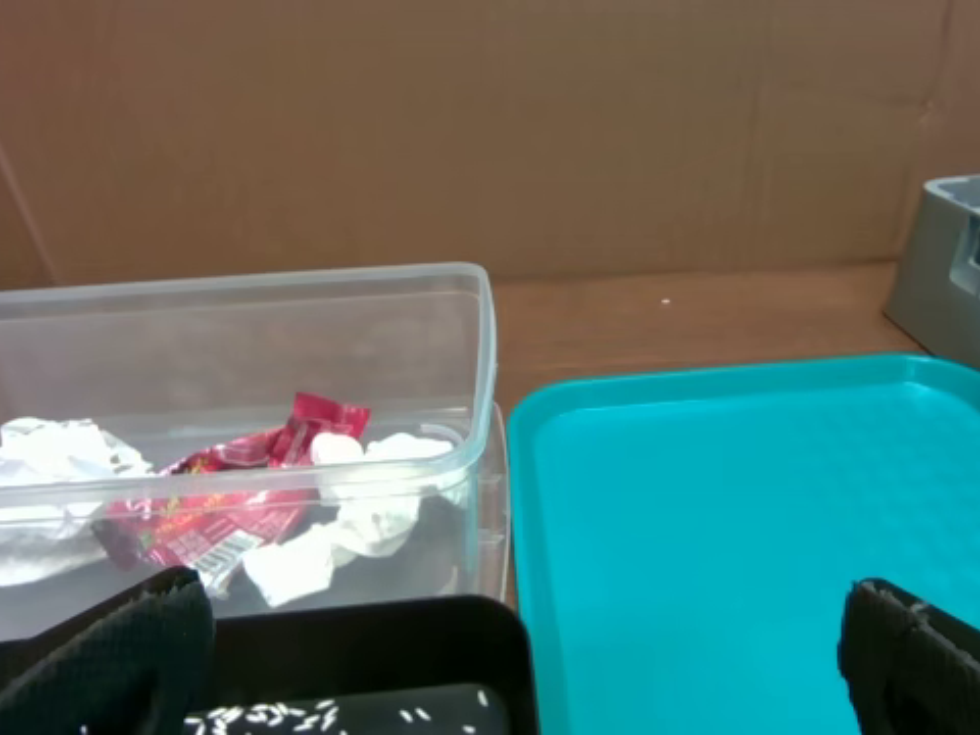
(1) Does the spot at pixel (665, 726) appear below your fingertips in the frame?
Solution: Yes
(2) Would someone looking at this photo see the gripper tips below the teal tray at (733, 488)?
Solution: Yes
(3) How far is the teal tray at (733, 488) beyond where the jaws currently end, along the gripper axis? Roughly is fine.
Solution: 22 cm
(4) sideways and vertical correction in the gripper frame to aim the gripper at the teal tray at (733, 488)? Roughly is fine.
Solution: Right by 11 cm; down by 14 cm
